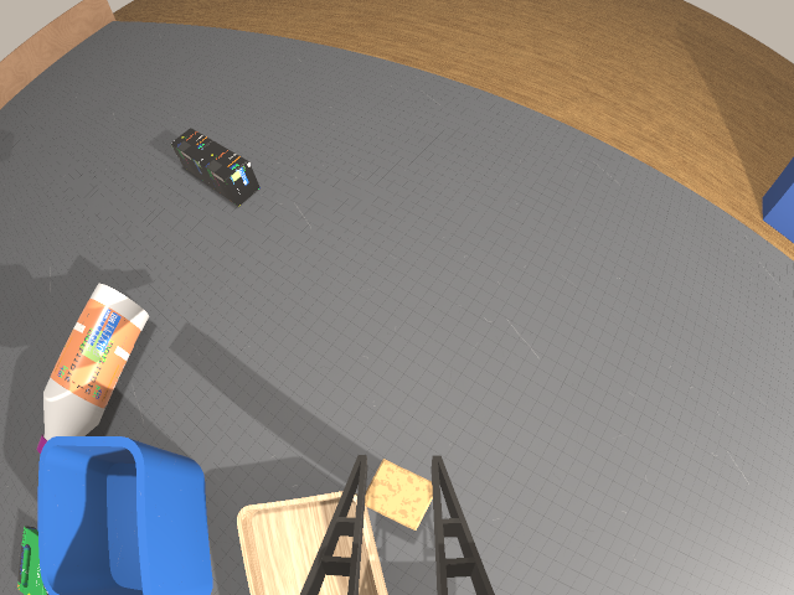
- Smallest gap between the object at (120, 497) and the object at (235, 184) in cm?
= 23.5
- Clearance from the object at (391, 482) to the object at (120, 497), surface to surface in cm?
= 12.4
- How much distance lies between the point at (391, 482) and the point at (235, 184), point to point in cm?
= 30.3
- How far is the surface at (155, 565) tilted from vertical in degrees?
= 1
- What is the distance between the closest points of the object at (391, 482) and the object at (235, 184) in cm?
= 28.1
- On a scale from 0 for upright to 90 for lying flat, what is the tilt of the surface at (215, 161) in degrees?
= 90
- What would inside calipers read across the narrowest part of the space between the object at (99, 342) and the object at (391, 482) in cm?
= 22.5
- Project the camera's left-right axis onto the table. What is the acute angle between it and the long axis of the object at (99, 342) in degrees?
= 73
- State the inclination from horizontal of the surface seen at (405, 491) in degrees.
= 0
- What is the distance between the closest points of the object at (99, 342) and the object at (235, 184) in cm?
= 13.6
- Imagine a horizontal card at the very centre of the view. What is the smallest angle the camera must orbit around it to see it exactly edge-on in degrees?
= 61
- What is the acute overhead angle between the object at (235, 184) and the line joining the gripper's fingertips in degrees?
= 38
